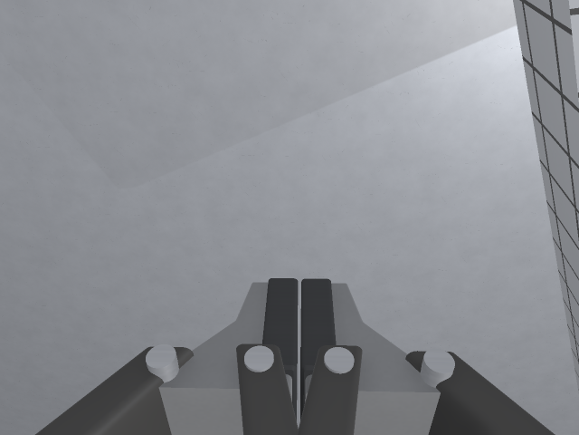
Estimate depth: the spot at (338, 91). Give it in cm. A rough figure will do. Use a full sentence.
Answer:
Relative to the camera, the spot at (338, 91) sits at a depth of 95 centimeters.
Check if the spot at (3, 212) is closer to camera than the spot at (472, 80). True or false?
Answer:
False
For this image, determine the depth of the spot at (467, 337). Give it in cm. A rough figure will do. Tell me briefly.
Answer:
The scene depth at the spot at (467, 337) is 144 centimeters.
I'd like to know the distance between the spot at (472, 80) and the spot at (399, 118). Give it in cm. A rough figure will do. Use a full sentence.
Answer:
Measured point to point, the spot at (472, 80) and the spot at (399, 118) are 16 centimeters apart.
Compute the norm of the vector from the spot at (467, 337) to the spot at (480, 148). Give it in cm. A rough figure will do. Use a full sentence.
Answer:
Going straight from the spot at (467, 337) to the spot at (480, 148) covers 71 centimeters.
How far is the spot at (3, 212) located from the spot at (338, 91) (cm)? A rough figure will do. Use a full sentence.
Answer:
A string stretched from the spot at (3, 212) to the spot at (338, 91) would measure 98 centimeters.
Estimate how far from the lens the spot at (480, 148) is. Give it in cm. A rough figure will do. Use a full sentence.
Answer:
Looking through the camera, the spot at (480, 148) is about 101 centimeters away.
